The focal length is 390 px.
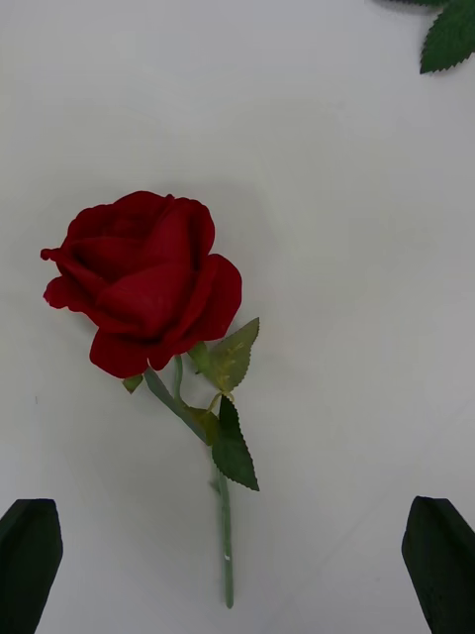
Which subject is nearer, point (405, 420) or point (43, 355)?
point (43, 355)

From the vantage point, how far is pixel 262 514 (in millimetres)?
286

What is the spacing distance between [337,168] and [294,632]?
1.207 feet

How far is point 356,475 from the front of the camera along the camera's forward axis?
28.8 cm

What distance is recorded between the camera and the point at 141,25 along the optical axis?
0.19 meters

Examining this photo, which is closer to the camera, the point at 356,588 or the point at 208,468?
the point at 208,468

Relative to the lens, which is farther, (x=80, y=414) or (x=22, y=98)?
(x=80, y=414)

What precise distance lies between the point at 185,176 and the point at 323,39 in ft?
0.34

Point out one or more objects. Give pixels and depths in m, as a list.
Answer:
- bloom (148, 282): 0.160 m

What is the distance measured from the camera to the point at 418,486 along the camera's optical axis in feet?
0.98

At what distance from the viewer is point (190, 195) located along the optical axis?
21.8cm

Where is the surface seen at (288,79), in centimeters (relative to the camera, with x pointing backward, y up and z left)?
(-20.9, 12.9, -2.9)

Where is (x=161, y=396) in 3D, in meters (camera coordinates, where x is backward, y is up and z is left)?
(-0.248, -0.051, 0.047)

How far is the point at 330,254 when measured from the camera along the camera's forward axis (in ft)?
0.78

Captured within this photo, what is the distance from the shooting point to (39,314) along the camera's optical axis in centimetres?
22.5

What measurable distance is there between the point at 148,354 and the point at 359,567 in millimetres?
274

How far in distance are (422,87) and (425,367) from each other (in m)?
0.17

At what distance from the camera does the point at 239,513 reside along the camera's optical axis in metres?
0.28
